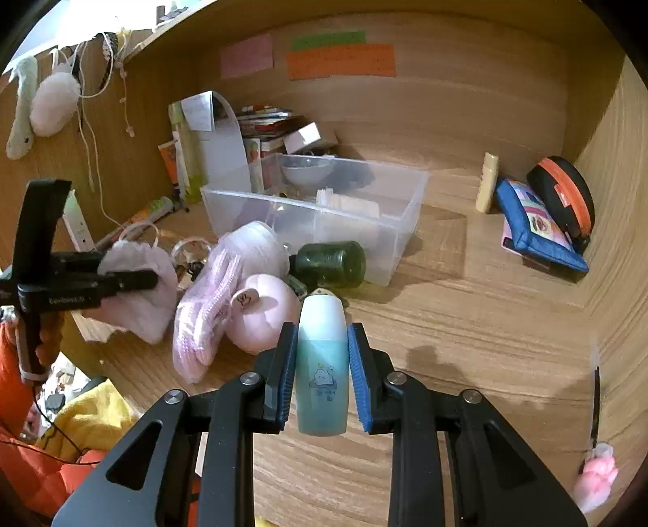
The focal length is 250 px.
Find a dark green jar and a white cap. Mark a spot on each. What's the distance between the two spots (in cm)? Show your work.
Dark green jar: pixel (329, 263), depth ~ 20.8 cm
White cap: pixel (322, 319), depth ~ 11.8 cm
Difference in the image plane ~ 3.0 cm
Depth difference = 20.8 - 11.8 = 9.0 cm
Distance = sqrt(difference in the image plane**2 + depth difference**2) = sqrt(3.0**2 + 9.0**2) = 9.5 cm
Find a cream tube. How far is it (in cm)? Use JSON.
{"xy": [488, 183], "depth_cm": 31.1}
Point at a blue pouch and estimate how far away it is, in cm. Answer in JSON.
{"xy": [534, 227], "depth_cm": 21.0}
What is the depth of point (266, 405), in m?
0.067
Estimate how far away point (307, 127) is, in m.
0.376
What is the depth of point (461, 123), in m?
0.317
